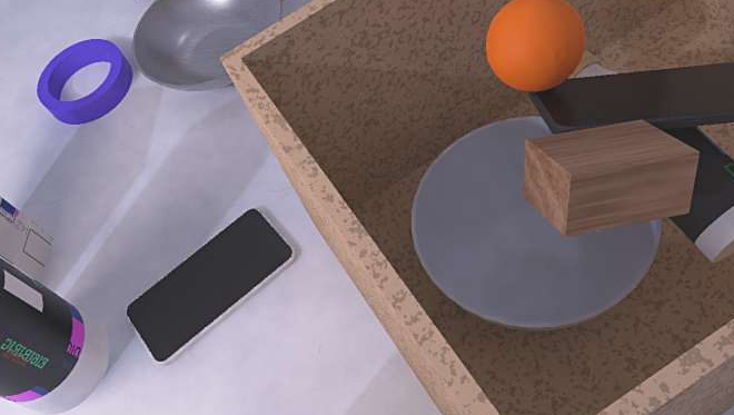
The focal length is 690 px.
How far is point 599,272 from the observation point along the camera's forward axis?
1.709 ft

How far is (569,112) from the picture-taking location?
0.427 metres

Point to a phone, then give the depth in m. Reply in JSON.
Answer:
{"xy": [661, 98], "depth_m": 0.434}

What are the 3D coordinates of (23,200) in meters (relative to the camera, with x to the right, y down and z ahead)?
(-0.354, -0.007, 0.700)

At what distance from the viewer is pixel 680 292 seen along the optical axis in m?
0.514

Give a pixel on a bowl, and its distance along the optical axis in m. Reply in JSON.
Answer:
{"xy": [515, 241], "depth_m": 0.556}

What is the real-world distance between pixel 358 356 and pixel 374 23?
0.829 feet

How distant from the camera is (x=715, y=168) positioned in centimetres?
43.4

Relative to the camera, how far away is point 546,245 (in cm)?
54.9

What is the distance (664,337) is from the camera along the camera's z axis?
50.0 cm

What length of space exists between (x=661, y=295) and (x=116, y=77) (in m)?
0.565

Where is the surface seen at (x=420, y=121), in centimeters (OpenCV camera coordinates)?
(4.4, -7.0, 56.7)

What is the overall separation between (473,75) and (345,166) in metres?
0.127

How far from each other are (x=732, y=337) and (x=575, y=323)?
17.5 centimetres

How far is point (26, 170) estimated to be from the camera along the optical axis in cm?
72.1

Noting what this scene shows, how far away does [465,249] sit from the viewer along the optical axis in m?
0.555
